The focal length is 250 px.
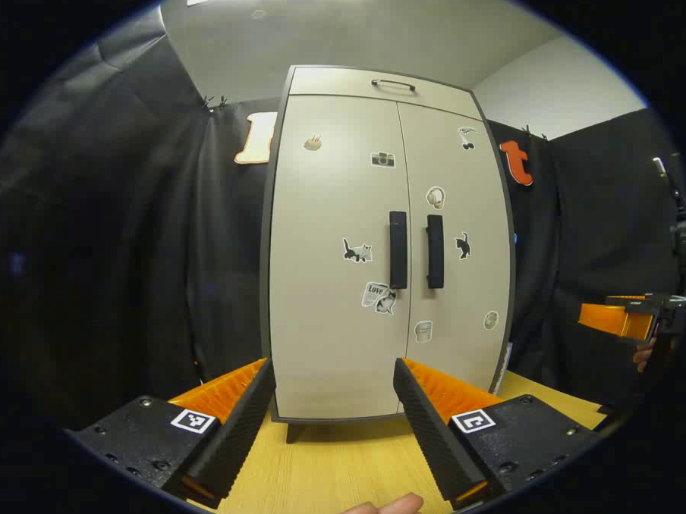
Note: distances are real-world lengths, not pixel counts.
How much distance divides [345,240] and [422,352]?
0.286 m

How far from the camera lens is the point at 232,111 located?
83.0 centimetres

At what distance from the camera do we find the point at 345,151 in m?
0.423

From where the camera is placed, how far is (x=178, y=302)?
0.734m

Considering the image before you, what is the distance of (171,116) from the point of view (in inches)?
20.72

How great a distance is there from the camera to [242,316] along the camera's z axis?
823mm

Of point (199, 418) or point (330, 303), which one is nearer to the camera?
point (199, 418)

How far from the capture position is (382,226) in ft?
1.382

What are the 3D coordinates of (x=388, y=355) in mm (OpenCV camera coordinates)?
(88, 212, 417)

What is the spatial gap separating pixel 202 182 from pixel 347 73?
2.302 feet

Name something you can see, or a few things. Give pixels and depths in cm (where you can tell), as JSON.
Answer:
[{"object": "wooden tabletop", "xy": [336, 465]}, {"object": "pale double-door shoe cabinet", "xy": [381, 245], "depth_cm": 42.0}]

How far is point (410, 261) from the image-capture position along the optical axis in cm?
42.1

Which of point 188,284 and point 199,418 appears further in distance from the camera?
point 188,284

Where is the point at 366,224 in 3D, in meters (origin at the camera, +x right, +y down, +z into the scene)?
(0.042, -0.064, 0.419)

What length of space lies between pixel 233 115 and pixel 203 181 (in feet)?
1.261

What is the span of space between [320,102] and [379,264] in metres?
0.410

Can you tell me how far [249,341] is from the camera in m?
0.827

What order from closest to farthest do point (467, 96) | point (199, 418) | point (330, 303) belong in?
point (199, 418) → point (330, 303) → point (467, 96)
